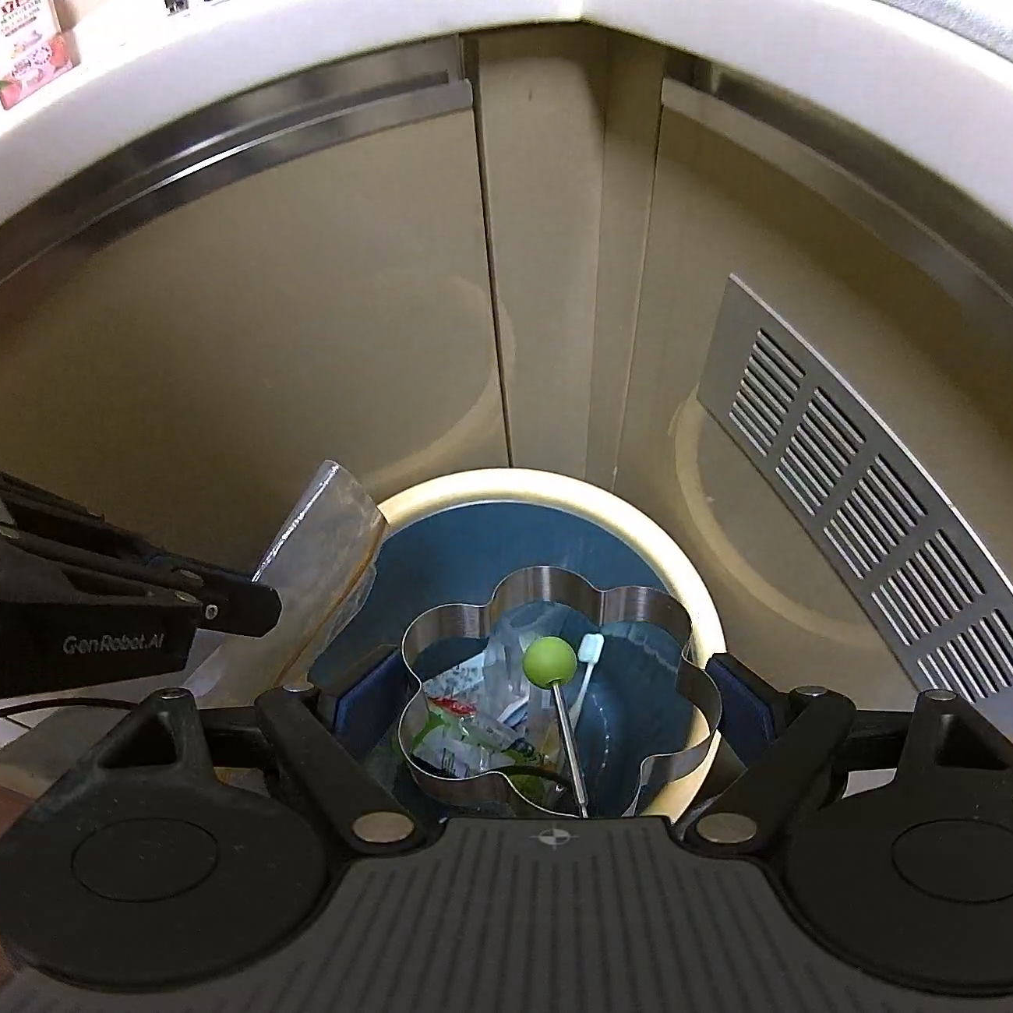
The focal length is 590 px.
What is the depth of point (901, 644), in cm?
22.0
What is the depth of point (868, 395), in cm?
18.8
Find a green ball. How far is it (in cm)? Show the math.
Position in the image: (551, 659)
Edges: (522, 668), (575, 654)
Size in pixels = √((575 − 522)² + (668 − 654)²) = 55 px
Real size ≈ 1.3 cm
Distance from the camera = focal length × real size ÷ size in pixels = 590 × 1.3 ÷ 55 = 13.9 cm
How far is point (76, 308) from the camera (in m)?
0.18
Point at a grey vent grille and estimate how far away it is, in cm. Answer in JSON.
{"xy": [936, 596], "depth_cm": 19.1}
